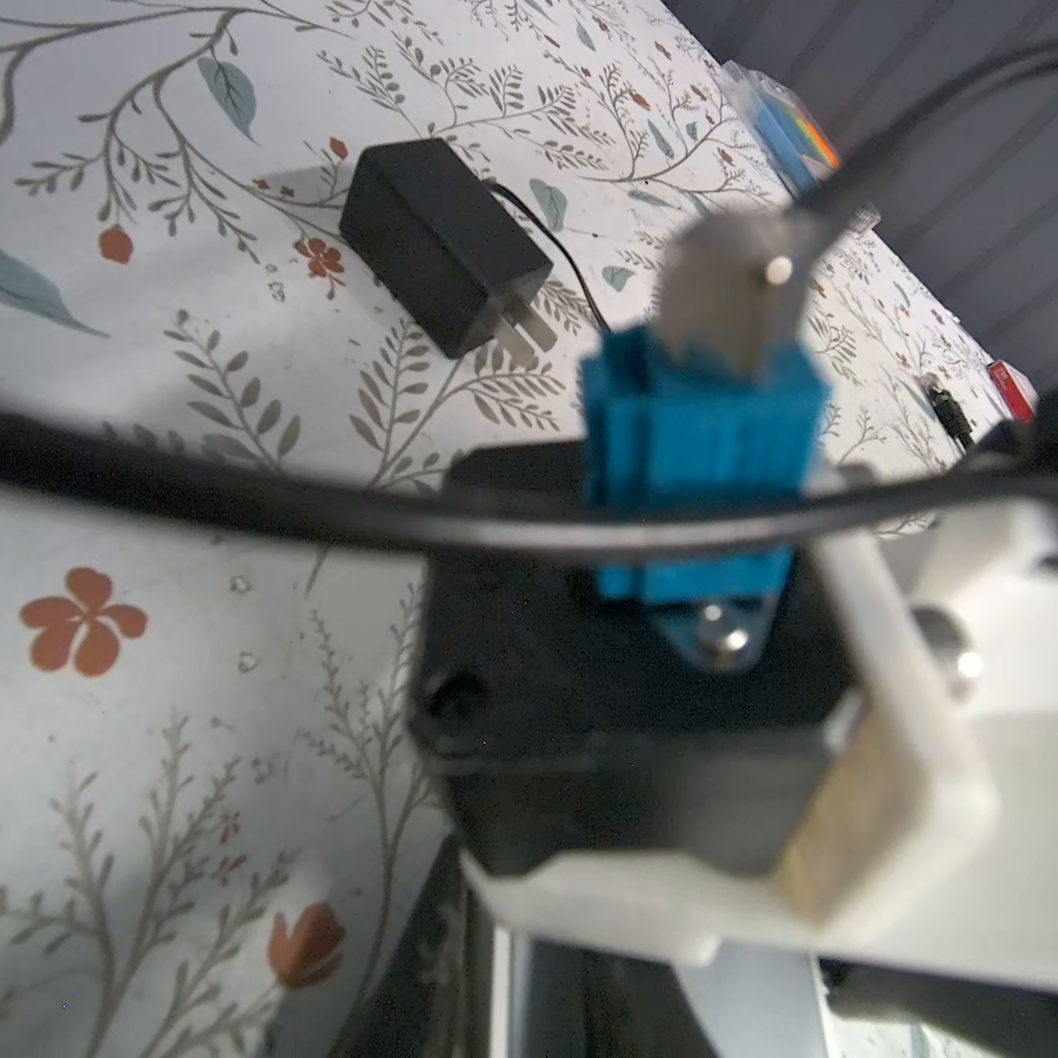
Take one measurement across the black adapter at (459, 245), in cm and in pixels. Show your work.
Real size ~ 4.0 cm
Opposite edges: (398, 299), (503, 207)
Apparent size = sqrt((503 - 398)**2 + (299 - 207)**2) = 140 px
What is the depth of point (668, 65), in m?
0.426
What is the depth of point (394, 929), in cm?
10.1
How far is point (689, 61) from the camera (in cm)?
45.7
